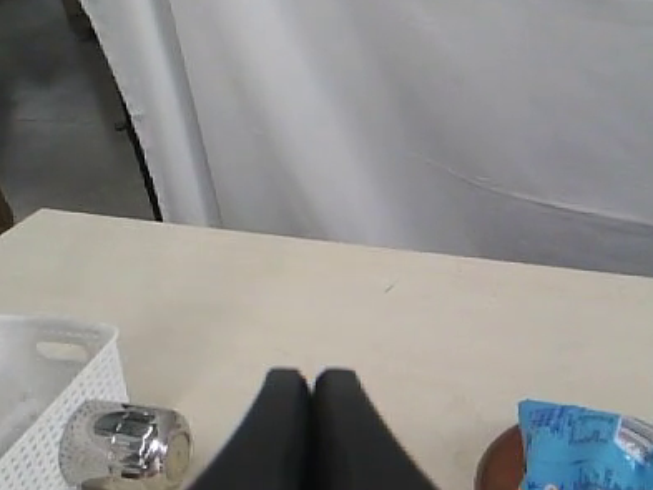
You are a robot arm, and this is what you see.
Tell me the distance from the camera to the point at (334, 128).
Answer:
Approximately 119.3 centimetres
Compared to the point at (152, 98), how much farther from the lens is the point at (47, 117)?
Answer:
Approximately 264.3 centimetres
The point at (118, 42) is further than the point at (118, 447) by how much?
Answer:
Approximately 64.2 centimetres
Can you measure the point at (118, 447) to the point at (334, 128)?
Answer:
Approximately 70.1 centimetres
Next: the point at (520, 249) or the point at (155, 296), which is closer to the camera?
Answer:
The point at (155, 296)
